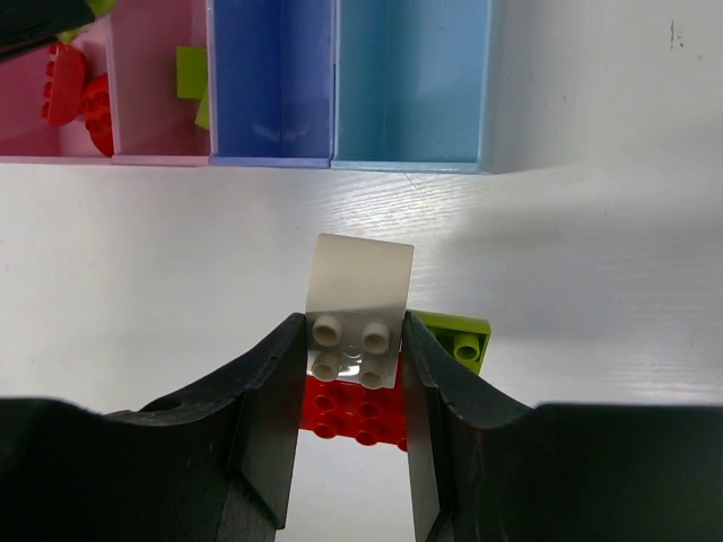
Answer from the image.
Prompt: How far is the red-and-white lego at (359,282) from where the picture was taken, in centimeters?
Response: 13.5cm

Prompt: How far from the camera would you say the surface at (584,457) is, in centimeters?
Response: 3.1cm

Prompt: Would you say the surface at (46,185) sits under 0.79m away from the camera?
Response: Yes

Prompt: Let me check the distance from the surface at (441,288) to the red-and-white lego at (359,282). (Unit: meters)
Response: 0.163m

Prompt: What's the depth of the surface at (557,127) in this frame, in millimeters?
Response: 251mm

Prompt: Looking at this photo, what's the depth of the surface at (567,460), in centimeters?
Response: 3.1cm

